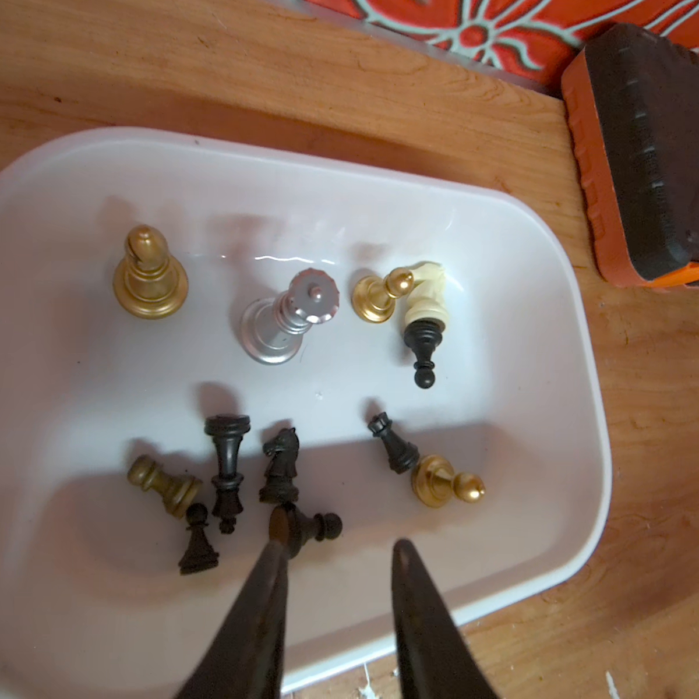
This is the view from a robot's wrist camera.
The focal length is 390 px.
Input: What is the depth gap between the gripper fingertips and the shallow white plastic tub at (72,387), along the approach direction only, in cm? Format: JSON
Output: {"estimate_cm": 7.1}
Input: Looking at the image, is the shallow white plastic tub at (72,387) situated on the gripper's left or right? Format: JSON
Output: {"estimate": "left"}
